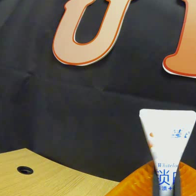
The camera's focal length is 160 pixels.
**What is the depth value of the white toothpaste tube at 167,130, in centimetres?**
10.9 centimetres

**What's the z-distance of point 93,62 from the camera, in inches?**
18.0 inches

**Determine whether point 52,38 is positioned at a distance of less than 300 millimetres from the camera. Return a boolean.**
false

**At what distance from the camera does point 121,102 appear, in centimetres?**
42.5 centimetres

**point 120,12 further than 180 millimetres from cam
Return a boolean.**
true

